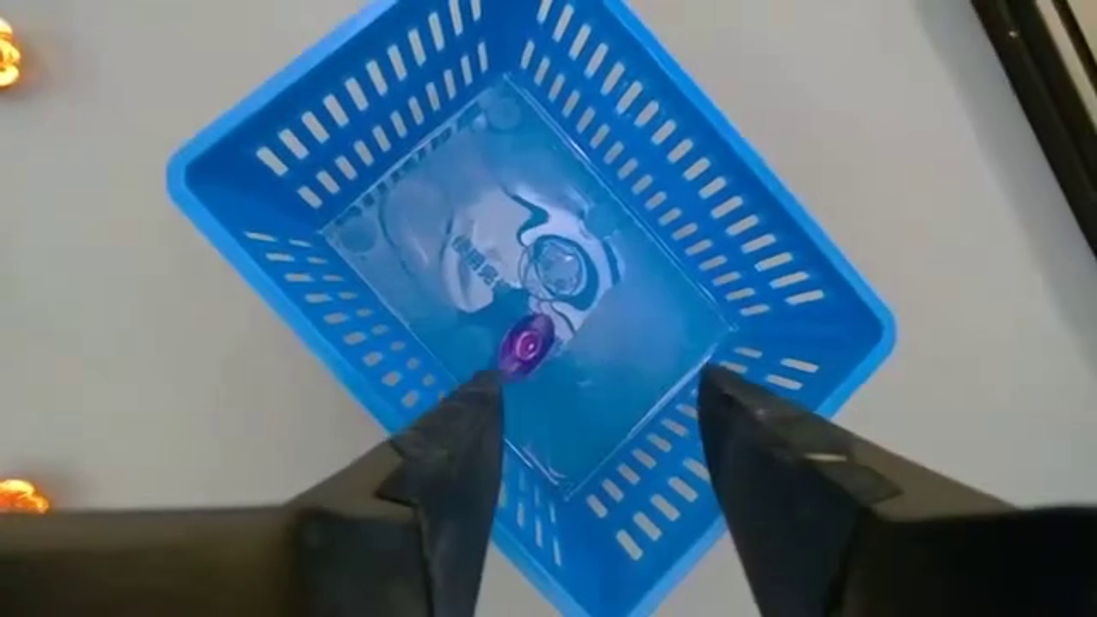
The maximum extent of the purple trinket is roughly 23 mm.
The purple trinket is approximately 15 mm in width.
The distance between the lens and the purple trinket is 188 mm.
